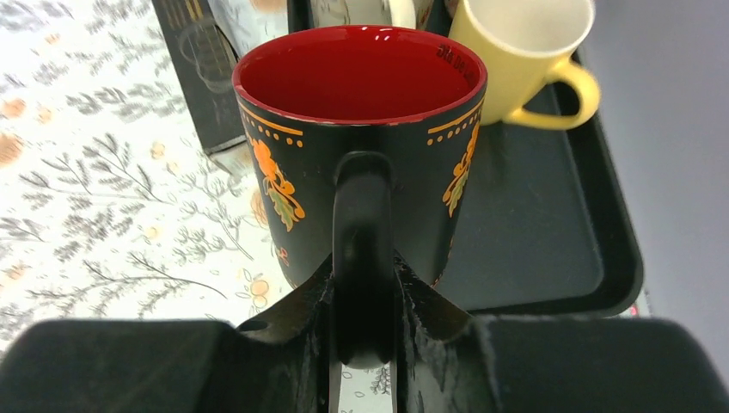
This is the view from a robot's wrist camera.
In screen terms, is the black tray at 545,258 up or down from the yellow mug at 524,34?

down

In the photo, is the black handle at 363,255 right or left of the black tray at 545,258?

left

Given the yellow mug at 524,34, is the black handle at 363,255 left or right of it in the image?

left

